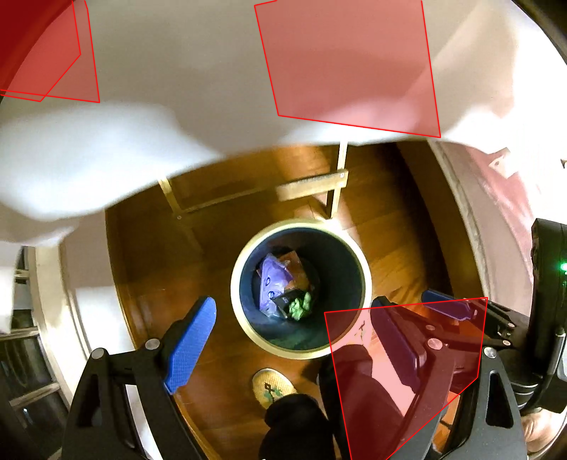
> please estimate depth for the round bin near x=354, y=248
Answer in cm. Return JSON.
{"estimate_cm": 37.6}
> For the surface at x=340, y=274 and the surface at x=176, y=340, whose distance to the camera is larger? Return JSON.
{"estimate": "surface at x=340, y=274"}
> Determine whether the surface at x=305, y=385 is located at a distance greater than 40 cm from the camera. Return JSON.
{"estimate": true}
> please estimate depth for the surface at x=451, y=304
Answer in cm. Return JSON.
{"estimate_cm": 15.9}
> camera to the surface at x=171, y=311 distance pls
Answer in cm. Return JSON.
{"estimate_cm": 52.1}
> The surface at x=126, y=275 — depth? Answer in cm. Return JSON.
{"estimate_cm": 50.5}
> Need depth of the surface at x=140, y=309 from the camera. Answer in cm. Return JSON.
{"estimate_cm": 50.1}
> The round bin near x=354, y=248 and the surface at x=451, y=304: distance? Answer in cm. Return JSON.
{"estimate_cm": 22.6}
